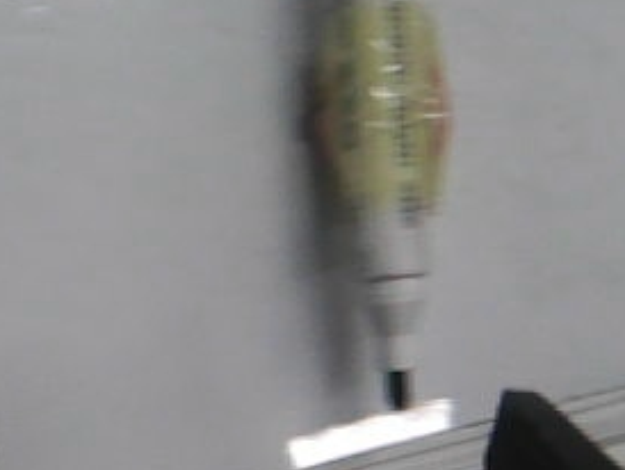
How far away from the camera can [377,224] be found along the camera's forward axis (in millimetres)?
231

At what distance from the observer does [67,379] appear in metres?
0.230

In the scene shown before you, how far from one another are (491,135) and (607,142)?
0.095ft

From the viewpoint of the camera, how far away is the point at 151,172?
238mm

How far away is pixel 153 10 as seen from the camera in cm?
24.2

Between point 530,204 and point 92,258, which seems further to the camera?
point 530,204

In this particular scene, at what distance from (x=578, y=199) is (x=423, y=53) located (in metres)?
0.056

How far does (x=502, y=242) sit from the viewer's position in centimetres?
25.8

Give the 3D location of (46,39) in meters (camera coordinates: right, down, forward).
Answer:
(-0.057, -0.042, 0.235)

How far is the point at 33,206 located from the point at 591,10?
13.9cm

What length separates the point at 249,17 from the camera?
0.811 ft

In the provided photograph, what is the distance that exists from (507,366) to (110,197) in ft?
0.313

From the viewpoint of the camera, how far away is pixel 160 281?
23.7cm

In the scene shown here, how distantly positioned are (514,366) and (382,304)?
0.148 ft

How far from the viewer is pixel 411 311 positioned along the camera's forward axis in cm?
22.7

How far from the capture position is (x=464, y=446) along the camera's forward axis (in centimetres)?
25.1

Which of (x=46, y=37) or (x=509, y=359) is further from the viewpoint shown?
(x=509, y=359)

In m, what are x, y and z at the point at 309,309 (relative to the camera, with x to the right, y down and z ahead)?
(-0.001, 0.016, 0.245)

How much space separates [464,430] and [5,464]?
9.7 centimetres

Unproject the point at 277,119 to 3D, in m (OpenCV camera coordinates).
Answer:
(-0.008, -0.025, 0.247)
